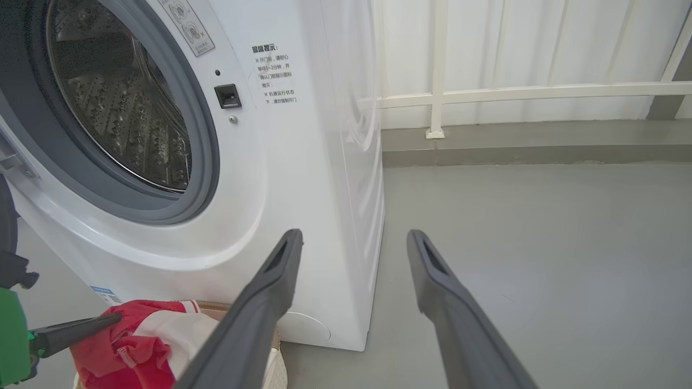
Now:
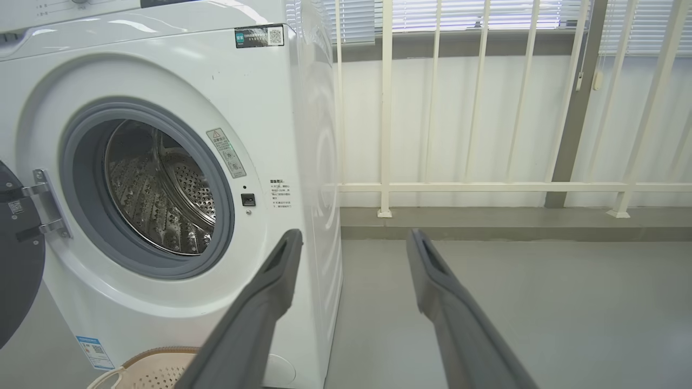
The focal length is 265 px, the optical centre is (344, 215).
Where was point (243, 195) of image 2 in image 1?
[219, 90]
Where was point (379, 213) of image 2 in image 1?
[429, 133]
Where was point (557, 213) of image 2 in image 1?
[664, 126]
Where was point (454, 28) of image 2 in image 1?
out of view
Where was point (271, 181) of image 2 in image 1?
[255, 50]
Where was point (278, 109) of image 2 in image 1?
out of view
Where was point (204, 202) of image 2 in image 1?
hidden
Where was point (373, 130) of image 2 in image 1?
[422, 17]
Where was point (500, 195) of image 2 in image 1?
[591, 104]
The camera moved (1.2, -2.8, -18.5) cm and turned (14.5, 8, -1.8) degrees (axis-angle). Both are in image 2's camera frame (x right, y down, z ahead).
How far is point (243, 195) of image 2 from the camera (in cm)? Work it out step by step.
Match in image 1: (219, 90)
Lens distortion: small
Without the rotation = (219, 90) rotated by (-14.5, -8, 1.8) degrees = (187, 154)
Parallax in x = 187 − 243 = -56 px
Pixels from centre = 187 − 344 = -157 px
Depth = (focal length × move right − pixels from centre × move ahead) / parallax = (265 × 1.2 − (-157) × (-18.5)) / (-56) = (318 − 2904.5) / (-56) = -2586.5 / (-56) = 46.2 cm
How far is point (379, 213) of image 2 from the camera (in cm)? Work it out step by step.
Match in image 1: (429, 133)
Lens distortion: small
Without the rotation = (429, 133) rotated by (-14.5, -8, 1.8) degrees = (388, 206)
Parallax in x = 388 − 379 = 9 px, too small to triangulate
Depth by eye ≈ 139.4 cm
